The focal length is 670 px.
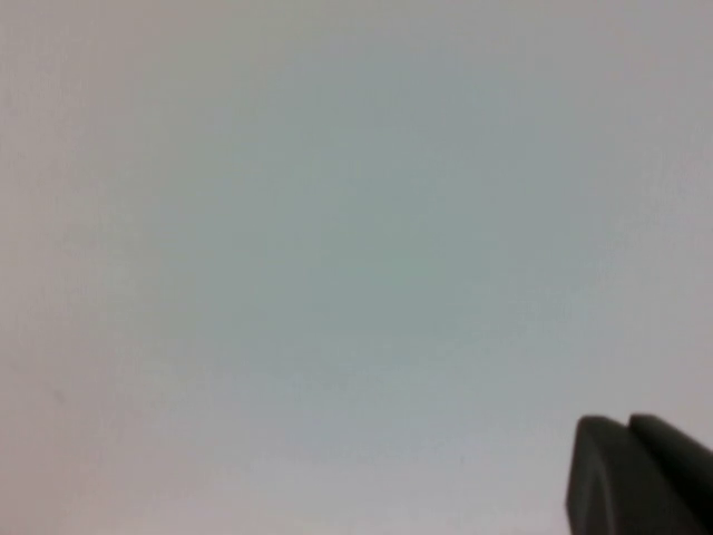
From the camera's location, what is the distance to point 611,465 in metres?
0.095

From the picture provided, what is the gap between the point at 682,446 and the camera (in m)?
0.101

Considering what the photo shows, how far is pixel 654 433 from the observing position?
0.347ft

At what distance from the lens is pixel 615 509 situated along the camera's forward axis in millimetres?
85

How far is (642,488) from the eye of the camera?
0.089 m

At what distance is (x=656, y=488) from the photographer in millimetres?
89

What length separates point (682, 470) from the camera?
94mm
